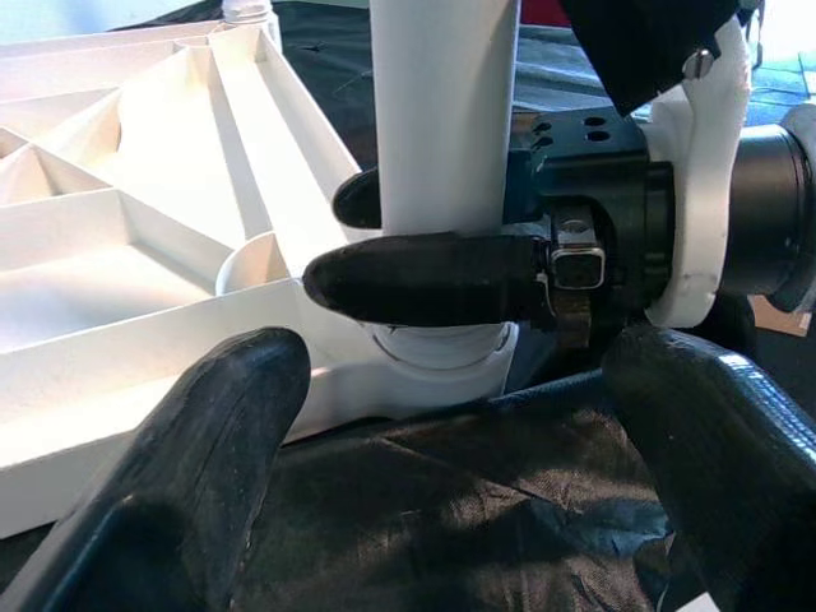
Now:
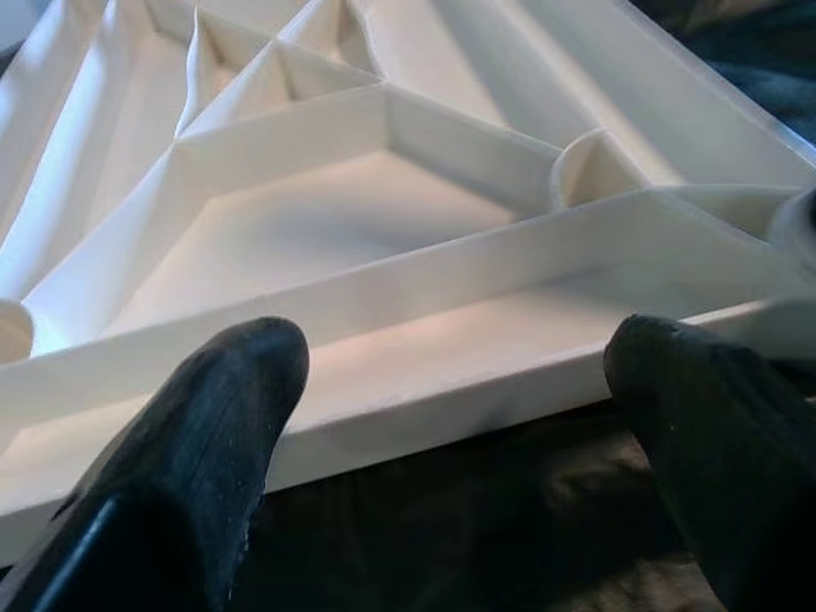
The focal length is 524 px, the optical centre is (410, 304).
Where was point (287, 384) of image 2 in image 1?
on the gripper
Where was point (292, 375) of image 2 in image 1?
on the gripper
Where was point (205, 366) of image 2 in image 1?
on the gripper
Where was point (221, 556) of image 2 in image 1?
on the gripper
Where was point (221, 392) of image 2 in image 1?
on the gripper
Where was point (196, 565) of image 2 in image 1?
on the gripper
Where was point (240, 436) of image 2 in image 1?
on the gripper
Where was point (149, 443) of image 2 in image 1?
on the gripper
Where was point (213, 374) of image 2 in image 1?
on the gripper
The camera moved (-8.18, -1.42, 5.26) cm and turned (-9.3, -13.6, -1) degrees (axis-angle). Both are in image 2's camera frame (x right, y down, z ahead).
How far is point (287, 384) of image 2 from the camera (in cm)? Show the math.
Same point in image 1: it moves with the camera, so can't triangulate
Estimated depth ~ 9.1 cm
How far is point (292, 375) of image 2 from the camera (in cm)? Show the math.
Same point in image 1: it moves with the camera, so can't triangulate
Estimated depth ~ 9.3 cm
